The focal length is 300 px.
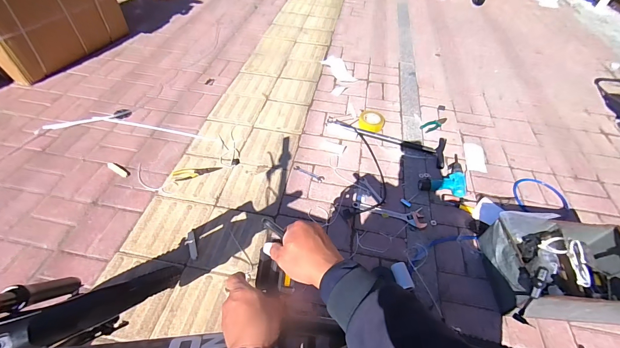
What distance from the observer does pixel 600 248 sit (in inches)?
40.15

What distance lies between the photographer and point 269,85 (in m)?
1.682

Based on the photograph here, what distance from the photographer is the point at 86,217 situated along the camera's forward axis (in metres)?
1.084

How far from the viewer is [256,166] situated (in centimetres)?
129.1

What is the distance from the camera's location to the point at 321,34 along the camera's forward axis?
2113mm

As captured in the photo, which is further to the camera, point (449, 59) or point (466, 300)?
point (449, 59)

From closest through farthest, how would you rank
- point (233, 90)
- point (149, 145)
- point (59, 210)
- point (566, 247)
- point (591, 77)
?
point (566, 247)
point (59, 210)
point (149, 145)
point (233, 90)
point (591, 77)

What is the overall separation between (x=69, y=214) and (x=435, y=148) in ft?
5.040

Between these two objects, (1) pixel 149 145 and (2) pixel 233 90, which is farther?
(2) pixel 233 90

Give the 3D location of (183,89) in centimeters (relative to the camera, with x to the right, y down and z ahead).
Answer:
(-68.9, -45.8, 160.6)

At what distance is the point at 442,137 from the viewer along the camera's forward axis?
1471mm

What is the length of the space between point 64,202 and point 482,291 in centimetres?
152.1

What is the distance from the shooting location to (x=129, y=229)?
41.64 inches

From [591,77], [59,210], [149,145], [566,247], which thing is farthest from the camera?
[591,77]

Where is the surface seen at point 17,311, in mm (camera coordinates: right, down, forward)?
(-508, 240, 514)

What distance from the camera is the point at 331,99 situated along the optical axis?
1.631 metres

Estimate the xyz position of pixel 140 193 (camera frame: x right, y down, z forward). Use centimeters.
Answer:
(-66.4, 7.5, 115.5)

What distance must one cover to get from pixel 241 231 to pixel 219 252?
104 millimetres

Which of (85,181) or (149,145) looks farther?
(149,145)

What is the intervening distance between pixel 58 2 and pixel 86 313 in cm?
170.8

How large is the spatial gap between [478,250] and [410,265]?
0.867 feet

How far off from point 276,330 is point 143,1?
262.0 centimetres

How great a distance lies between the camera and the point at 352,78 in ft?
5.868
